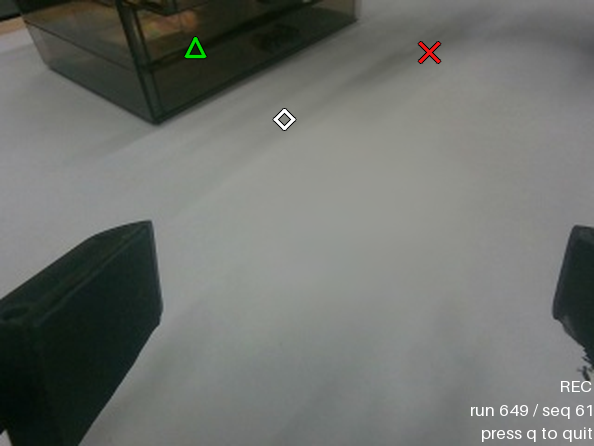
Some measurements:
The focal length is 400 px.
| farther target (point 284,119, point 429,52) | Point 429,52. |
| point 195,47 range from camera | 9.9 inches. |
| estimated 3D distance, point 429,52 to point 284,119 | 6.2 inches. |
